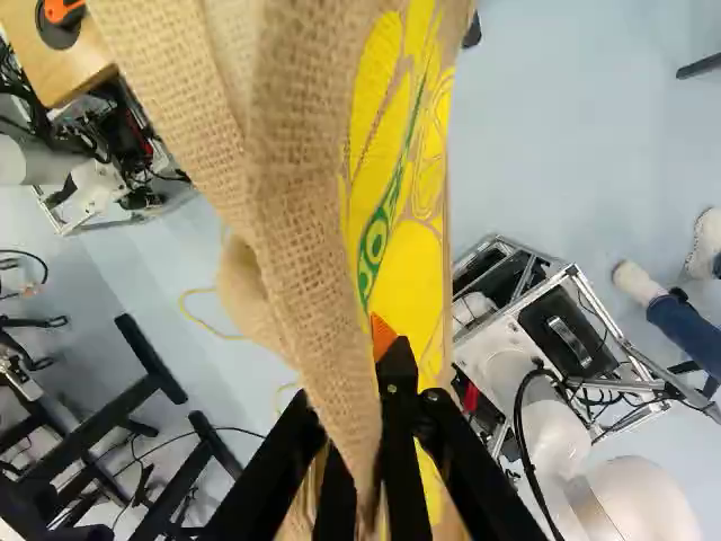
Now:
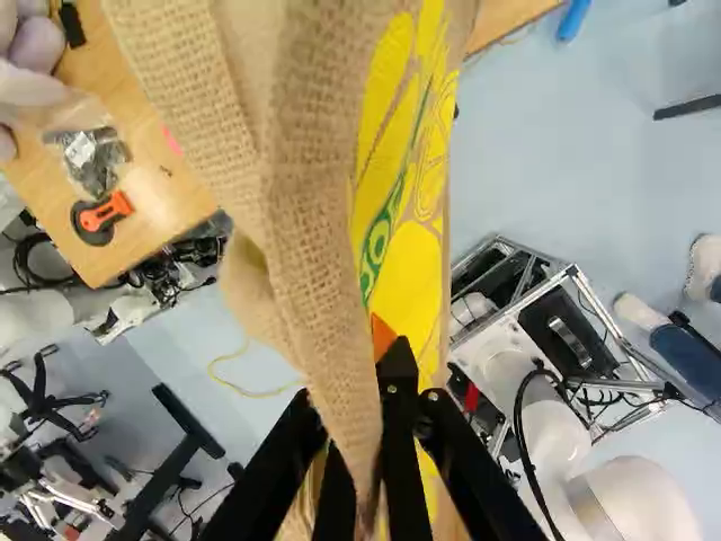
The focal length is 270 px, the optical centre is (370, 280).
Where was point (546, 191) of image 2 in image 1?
[562, 139]
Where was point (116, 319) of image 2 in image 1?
[74, 188]
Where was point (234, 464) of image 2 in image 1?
[196, 413]
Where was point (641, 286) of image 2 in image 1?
[643, 258]
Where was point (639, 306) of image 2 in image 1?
[639, 274]
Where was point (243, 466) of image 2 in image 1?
[206, 415]
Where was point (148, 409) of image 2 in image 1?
[107, 340]
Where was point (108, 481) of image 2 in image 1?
[57, 421]
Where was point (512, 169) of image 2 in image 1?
[530, 110]
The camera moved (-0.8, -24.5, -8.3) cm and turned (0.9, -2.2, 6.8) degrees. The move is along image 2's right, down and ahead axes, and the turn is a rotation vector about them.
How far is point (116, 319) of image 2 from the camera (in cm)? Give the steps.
In image 1: (74, 188)
Lens distortion: too large to triangulate
Estimated depth ~ 79.4 cm
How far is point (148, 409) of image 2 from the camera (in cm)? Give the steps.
In image 1: (107, 340)
Lens distortion: small
Without the rotation = (107, 340) rotated by (-0.9, 2.2, -6.8) degrees = (134, 372)
Disparity in y = 372 - 409 = -37 px
Pixels from centre = 372 - 280 = 92 px
Depth = (focal length * move down - pixels from centre * move ahead) / disparity = (270 * (-24.5) - 92 * (-8.3)) / (-37) = (-6615 - (-763.6)) / (-37) = -5851.4 / (-37) = 158.1 cm
